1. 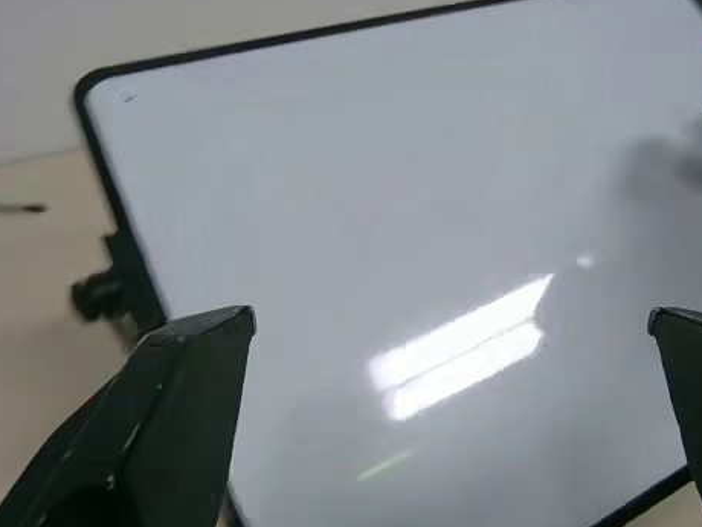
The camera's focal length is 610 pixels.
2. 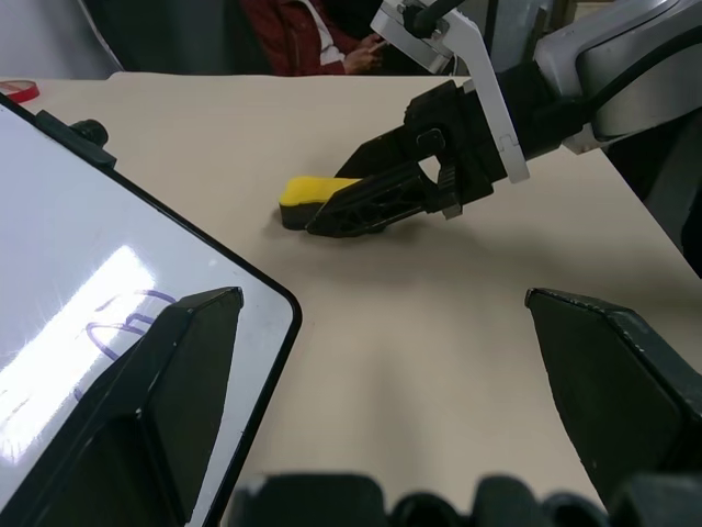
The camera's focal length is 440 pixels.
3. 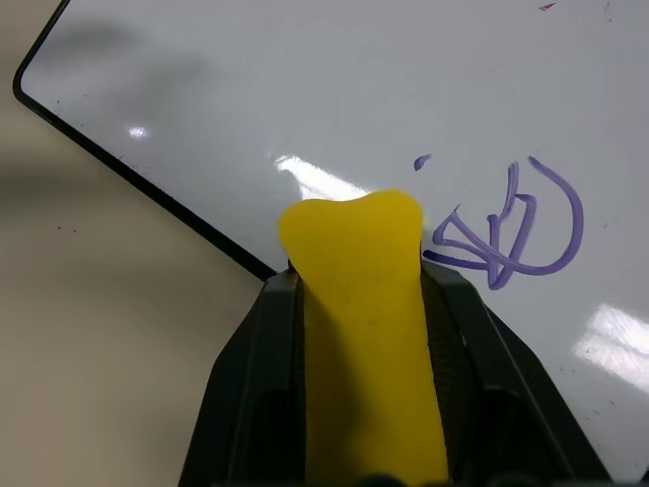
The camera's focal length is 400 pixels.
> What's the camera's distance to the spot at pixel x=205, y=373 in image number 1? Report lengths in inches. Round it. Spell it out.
three inches
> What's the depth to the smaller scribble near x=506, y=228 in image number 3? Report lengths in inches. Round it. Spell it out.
five inches
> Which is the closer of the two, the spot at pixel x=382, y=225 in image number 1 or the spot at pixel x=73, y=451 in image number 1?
the spot at pixel x=73, y=451 in image number 1
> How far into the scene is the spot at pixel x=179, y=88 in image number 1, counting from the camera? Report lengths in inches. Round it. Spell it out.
eight inches
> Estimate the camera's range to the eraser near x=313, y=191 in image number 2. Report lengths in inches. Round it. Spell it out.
eleven inches
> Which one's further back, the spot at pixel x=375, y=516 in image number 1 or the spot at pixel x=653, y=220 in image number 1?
the spot at pixel x=653, y=220 in image number 1
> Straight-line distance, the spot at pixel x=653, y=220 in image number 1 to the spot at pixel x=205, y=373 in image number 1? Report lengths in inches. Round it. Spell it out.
eight inches
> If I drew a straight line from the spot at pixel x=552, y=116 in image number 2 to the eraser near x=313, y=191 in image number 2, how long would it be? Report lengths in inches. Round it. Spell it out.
six inches
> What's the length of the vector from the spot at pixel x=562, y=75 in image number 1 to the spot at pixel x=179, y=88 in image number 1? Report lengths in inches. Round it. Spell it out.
six inches
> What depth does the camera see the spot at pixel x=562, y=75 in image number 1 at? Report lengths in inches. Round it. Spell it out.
ten inches
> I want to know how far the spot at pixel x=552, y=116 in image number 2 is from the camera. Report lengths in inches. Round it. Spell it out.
eight inches
